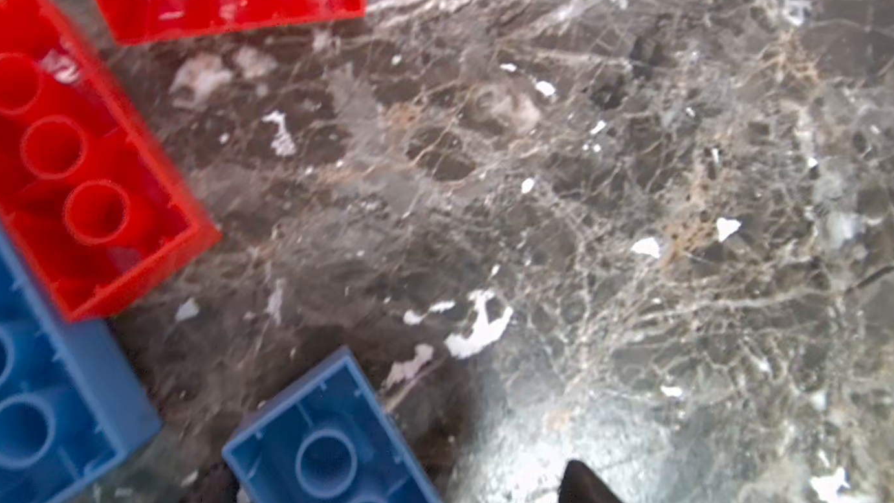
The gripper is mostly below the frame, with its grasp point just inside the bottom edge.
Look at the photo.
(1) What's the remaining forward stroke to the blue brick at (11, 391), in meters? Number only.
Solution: 0.011
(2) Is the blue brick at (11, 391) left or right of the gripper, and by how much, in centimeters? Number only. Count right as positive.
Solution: -8.3
